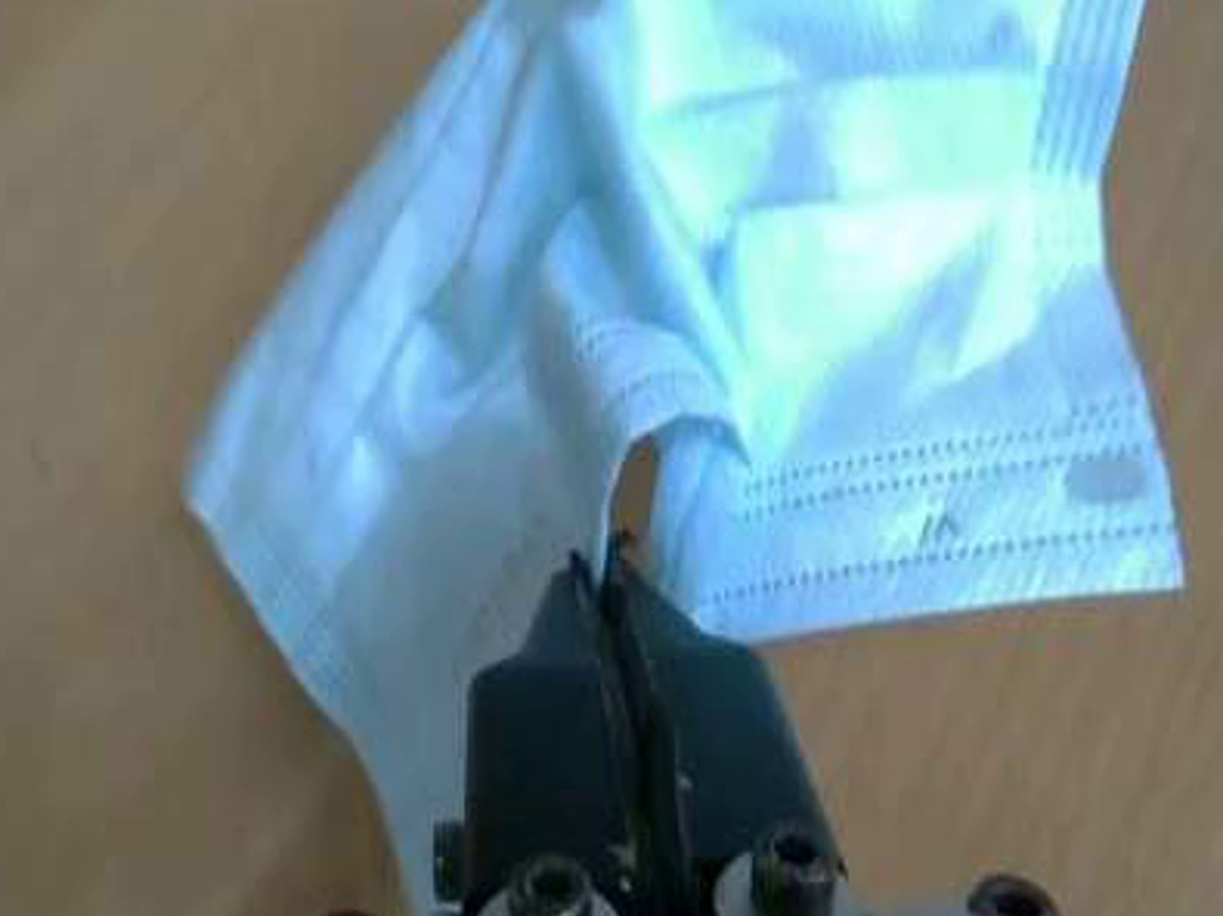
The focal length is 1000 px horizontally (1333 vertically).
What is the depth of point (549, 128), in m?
0.177
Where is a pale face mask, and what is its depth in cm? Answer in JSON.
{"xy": [738, 193], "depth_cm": 17.4}
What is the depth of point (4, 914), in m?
0.168
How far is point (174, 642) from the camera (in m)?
0.181
